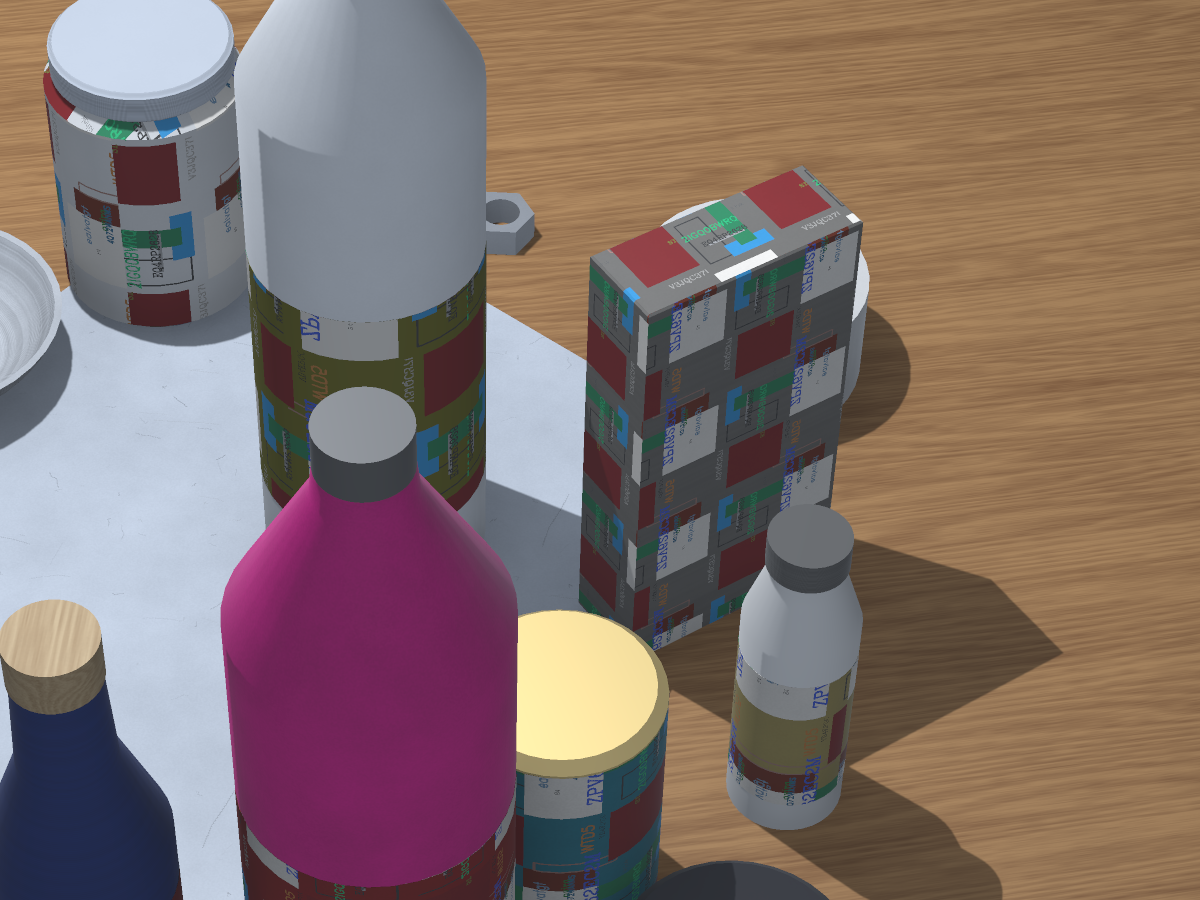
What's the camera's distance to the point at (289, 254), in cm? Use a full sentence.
The distance from the camera to the point at (289, 254) comes out to 113.6 centimeters.
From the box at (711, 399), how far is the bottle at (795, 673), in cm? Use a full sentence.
The segment joining the box at (711, 399) and the bottle at (795, 673) has a length of 10.7 centimeters.
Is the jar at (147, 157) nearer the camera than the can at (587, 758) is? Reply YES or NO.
NO
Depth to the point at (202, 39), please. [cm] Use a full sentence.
The distance from the camera to the point at (202, 39) comes out to 129.9 centimeters.
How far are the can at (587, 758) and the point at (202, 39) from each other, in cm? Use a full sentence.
The Euclidean distance from the can at (587, 758) to the point at (202, 39) measures 38.4 centimeters.
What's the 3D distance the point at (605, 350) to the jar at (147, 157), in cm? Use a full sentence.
The distance from the point at (605, 350) to the jar at (147, 157) is 24.5 centimeters.
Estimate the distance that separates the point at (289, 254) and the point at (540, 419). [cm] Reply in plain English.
Straight-line distance, the point at (289, 254) to the point at (540, 419): 22.4 centimeters.
